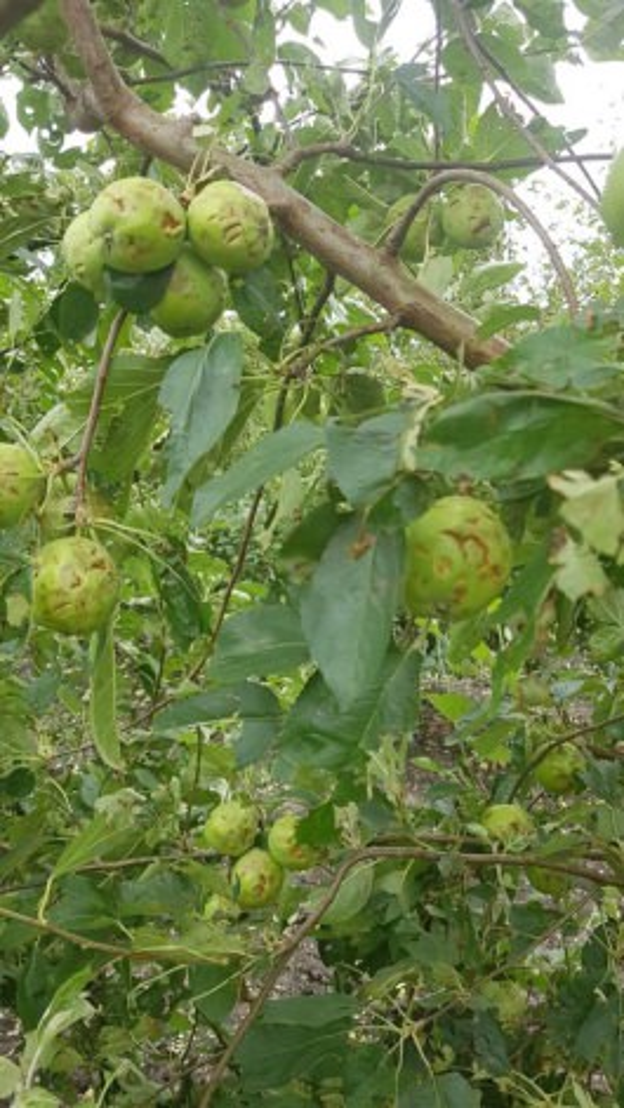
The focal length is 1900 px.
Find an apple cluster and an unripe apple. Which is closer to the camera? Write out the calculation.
Apple cluster: at (170, 245), depth ≈ 101.2 cm
Unripe apple: at (455, 558), depth ≈ 86.4 cm
Depths: 86.4 < 101.2
Closer: unripe apple
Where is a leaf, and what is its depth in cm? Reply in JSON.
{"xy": [352, 608], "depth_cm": 83.9}
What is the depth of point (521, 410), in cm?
82.6
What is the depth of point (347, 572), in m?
0.846
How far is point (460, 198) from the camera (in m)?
1.214
